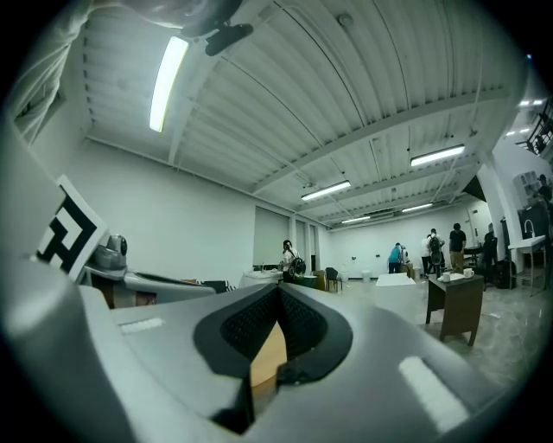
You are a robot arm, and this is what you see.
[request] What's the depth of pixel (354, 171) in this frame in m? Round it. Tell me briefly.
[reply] Depth: 2.4 metres.
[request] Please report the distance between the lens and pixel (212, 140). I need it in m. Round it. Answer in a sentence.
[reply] That's 1.8 metres.
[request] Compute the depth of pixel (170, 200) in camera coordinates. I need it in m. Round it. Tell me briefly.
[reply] Depth: 2.0 metres.
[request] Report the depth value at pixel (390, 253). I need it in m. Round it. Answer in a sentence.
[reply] It's about 3.8 metres away.
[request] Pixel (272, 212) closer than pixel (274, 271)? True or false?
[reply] False
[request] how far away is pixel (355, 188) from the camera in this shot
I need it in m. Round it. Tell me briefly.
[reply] 3.0 metres or so.
